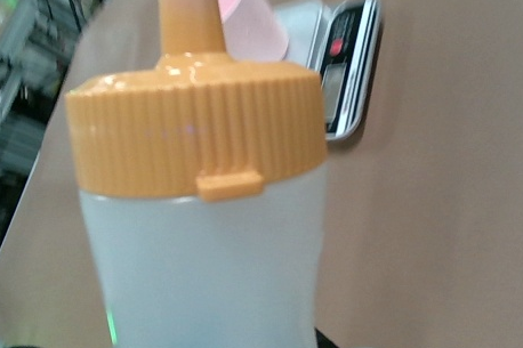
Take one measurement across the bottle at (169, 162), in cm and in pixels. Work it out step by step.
Real size ≈ 4.8 cm
Edges: (75, 163), (325, 161)
Size in pixels = sqrt((325 - 75)^2 + (163 - 161)^2) = 250 px
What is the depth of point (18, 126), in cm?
138.0
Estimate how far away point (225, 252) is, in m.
0.079
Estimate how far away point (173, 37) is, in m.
0.085
